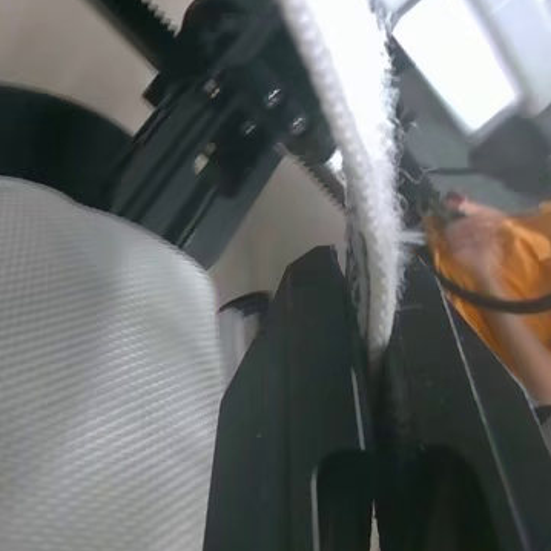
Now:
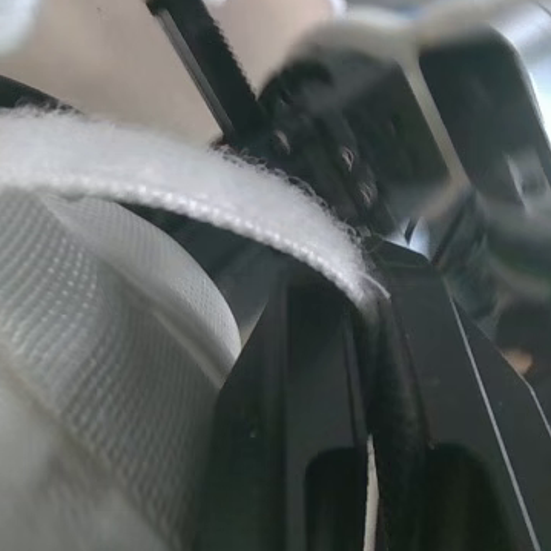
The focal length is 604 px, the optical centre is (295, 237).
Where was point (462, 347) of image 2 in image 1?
on the gripper
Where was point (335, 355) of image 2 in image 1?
on the gripper
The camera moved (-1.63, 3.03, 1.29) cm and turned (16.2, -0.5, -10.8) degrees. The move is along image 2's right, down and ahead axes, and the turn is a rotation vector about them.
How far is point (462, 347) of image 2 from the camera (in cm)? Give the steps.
In image 1: it moves with the camera, so can't triangulate
Depth by eye ~ 6.4 cm
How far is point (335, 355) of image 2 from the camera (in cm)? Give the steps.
In image 1: it moves with the camera, so can't triangulate
Depth by eye ~ 6.3 cm
